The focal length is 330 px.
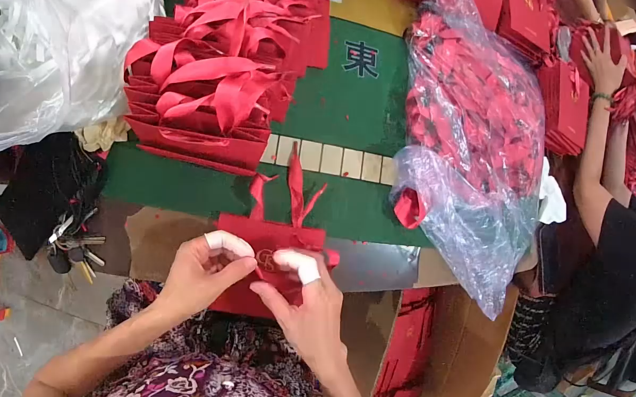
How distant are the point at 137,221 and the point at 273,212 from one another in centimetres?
18.5

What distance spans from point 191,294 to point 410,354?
75.7 centimetres

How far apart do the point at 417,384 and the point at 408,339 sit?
197 mm

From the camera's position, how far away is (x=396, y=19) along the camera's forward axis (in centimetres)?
47.8

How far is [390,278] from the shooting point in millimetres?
482

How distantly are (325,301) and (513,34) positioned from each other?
56.0 centimetres

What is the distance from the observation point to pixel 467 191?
0.457 metres

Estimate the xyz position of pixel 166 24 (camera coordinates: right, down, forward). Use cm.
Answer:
(-15.3, -18.5, 28.3)

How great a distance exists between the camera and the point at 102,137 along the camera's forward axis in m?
0.341

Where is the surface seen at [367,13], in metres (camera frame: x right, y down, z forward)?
(0.097, -0.290, 0.468)

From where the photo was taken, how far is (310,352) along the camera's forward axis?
33.5 centimetres

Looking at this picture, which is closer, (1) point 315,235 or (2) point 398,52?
(1) point 315,235

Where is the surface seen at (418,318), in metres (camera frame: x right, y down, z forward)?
(0.289, 0.327, 0.833)

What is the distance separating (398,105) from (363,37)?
0.119 metres

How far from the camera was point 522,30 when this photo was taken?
475 mm

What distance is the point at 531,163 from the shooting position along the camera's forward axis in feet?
1.502

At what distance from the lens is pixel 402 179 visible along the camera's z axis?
1.424 ft

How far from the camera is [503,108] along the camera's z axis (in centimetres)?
44.7

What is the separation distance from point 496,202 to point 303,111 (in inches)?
13.68
